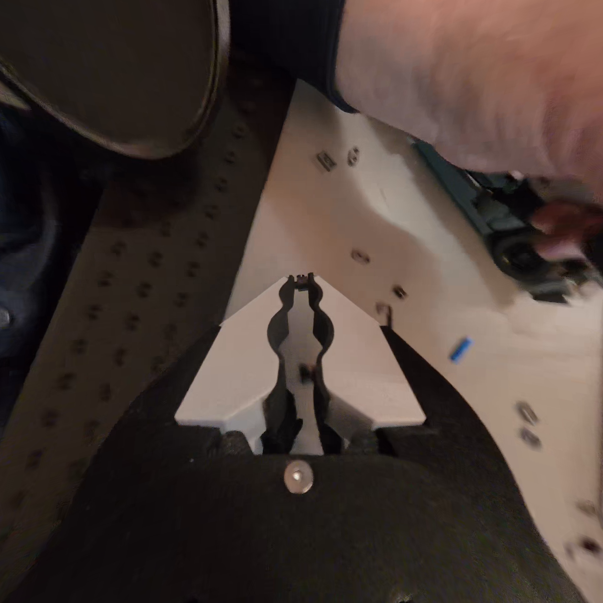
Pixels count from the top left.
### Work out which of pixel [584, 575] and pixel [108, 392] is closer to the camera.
Pixel [108, 392].

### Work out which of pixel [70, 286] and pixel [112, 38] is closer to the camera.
Pixel [112, 38].

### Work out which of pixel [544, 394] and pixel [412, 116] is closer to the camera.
Pixel [412, 116].

